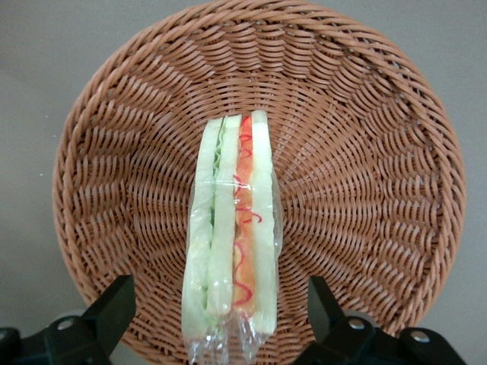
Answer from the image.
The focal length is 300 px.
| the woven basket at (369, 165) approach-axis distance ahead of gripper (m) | 0.09 |
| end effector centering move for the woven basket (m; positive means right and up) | +0.11, +0.06 |
